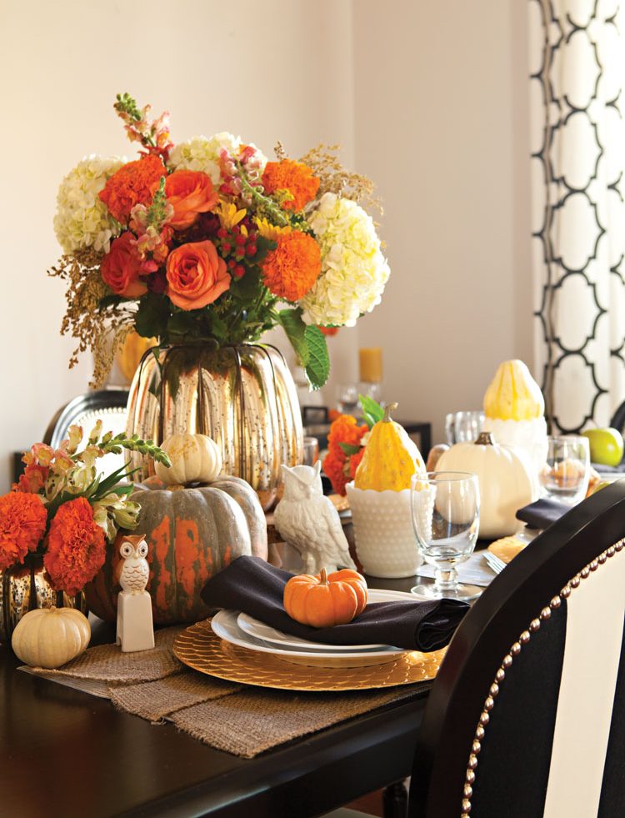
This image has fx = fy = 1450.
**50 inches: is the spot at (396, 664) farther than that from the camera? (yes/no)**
yes

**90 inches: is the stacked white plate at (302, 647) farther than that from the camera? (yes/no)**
no

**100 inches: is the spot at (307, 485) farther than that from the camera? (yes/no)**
no

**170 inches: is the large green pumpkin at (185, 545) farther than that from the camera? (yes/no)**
no

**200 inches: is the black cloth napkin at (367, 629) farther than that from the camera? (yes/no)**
no

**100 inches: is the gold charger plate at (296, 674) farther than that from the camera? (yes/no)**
no

